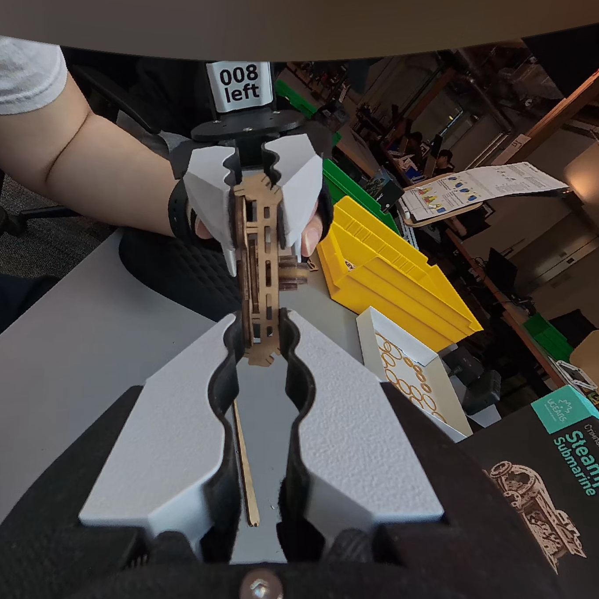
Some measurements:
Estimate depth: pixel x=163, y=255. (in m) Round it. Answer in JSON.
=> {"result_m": 0.35}
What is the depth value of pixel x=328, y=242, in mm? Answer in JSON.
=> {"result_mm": 646}
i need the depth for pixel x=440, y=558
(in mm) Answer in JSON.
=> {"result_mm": 55}
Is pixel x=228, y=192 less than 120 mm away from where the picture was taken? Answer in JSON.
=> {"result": false}
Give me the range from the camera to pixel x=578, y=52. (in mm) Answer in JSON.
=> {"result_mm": 4714}
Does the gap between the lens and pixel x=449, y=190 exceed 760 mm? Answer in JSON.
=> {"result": true}
